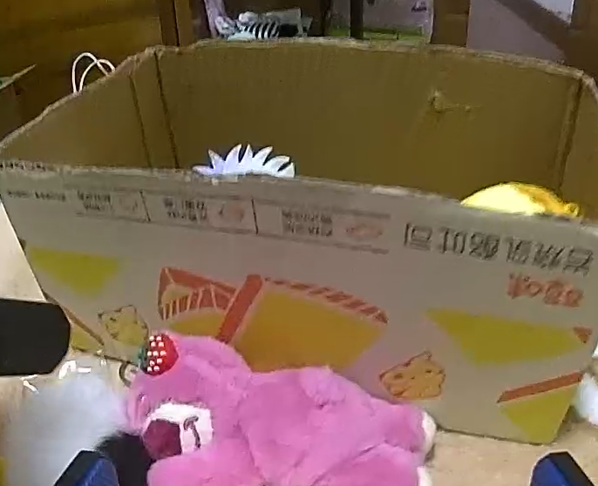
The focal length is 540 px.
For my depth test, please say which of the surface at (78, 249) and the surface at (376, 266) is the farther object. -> surface at (78, 249)
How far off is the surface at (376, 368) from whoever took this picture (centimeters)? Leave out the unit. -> 19.3
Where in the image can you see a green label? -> no green label in this image
